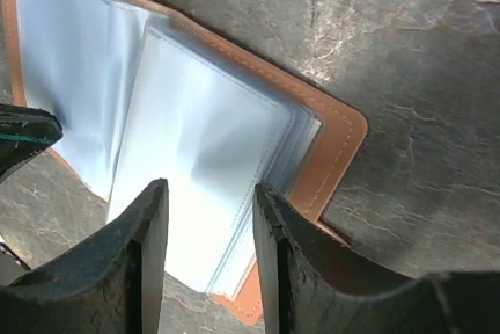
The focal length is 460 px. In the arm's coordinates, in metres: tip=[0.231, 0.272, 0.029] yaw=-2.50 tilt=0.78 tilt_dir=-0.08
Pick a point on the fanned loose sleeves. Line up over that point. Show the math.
Fanned loose sleeves: at (207, 137)
Going straight down, the gripper lands at: (218, 184)
Gap right in the picture ≈ -0.003 m
Gap up in the picture ≈ 0.016 m
Picture right, in the arm's axes = (cos(yaw), sin(yaw)) = (cos(-2.50), sin(-2.50)) = (-0.801, -0.598)
Picture up, in the arm's axes = (-sin(yaw), cos(yaw)) = (0.598, -0.801)
Move = gap right × picture right + gap up × picture up = -0.003 × (-0.801, -0.598) + 0.016 × (0.598, -0.801) = (0.012, -0.011) m
New position = tip + move = (0.231, 0.272) + (0.012, -0.011) = (0.243, 0.261) m
Distance to move = √(0.012² + (-0.011)²) = 0.016 m
Lined up before moving (within 0.02 m)? 0.016 < 0.02, so yes
